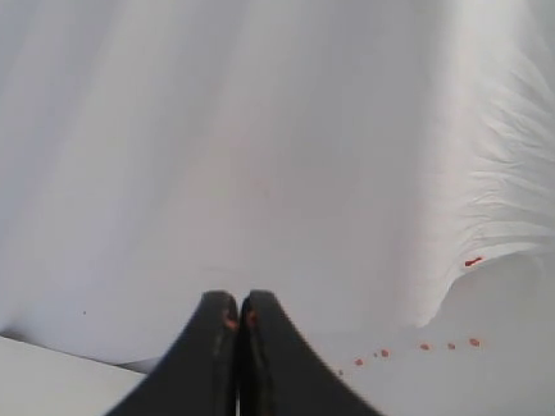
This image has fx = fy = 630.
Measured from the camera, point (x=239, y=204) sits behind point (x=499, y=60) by 12.9 centimetres.
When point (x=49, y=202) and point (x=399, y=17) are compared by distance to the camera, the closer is point (x=399, y=17).
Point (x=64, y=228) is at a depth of 71.6 centimetres.
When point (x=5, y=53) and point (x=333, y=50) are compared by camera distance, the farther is point (x=5, y=53).
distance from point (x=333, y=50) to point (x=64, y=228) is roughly 38.4 centimetres
